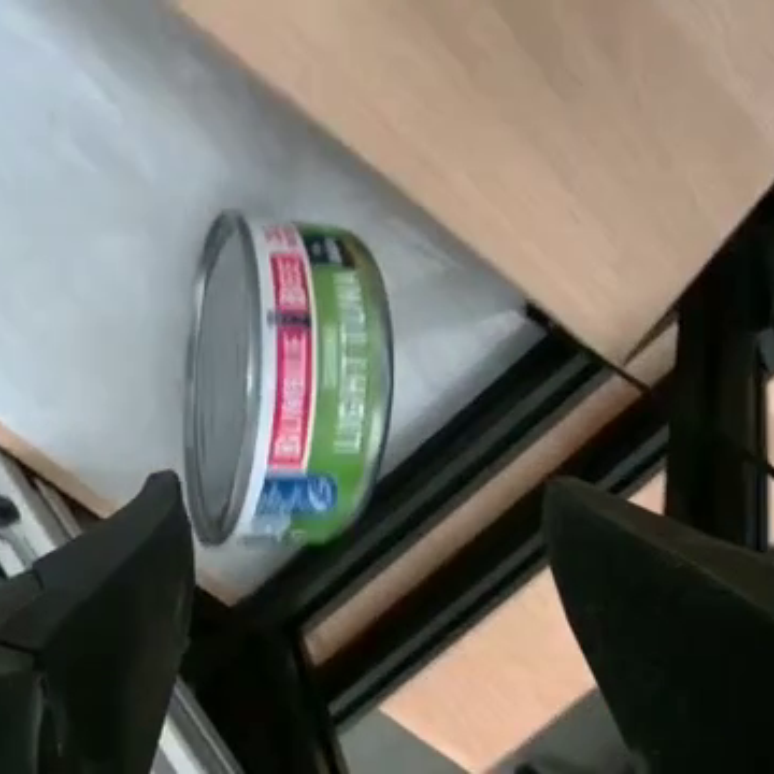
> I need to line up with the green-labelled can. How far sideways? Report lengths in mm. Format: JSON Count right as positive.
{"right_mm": -17}
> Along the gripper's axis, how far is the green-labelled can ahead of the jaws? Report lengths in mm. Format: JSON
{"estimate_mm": 55}
